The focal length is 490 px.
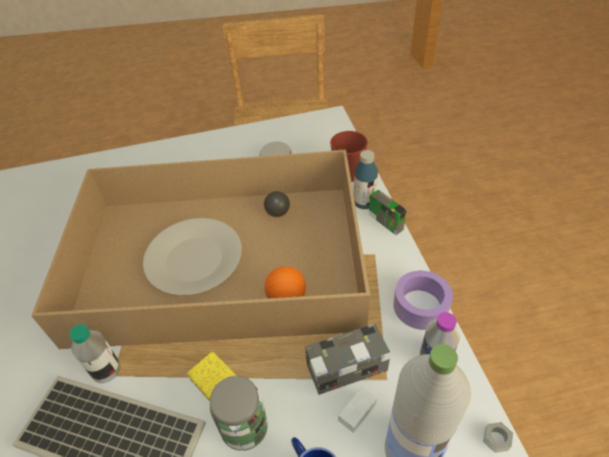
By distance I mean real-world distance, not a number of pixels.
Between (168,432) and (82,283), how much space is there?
412 mm

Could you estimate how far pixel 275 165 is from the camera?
1136 millimetres

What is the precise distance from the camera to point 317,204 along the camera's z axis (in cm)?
117.2

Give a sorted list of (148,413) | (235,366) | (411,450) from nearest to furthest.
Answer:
(411,450)
(148,413)
(235,366)

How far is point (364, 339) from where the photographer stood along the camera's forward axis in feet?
2.797

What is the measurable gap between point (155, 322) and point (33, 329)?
0.963 ft

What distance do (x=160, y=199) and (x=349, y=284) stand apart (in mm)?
518

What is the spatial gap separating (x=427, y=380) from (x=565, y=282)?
5.879 ft

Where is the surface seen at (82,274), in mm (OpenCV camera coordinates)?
(-483, 99, 1045)

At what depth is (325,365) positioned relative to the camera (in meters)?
0.822

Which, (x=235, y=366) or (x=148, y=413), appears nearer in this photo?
(x=148, y=413)

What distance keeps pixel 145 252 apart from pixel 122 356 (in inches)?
9.46

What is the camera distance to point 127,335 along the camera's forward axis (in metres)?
0.911

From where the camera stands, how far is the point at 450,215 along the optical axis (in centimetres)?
239.0

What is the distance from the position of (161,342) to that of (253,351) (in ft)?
0.591

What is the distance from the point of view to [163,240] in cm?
109.7

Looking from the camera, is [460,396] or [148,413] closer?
[460,396]

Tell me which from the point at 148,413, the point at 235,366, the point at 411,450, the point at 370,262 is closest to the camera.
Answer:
the point at 411,450

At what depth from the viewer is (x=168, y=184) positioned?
116.1 cm

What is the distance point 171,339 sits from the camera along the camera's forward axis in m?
0.930

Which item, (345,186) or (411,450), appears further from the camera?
(345,186)

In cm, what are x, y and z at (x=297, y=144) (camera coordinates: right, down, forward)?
(-1.9, -22.8, 133.7)

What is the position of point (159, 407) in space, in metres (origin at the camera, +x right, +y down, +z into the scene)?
(-0.252, 0.310, 0.839)
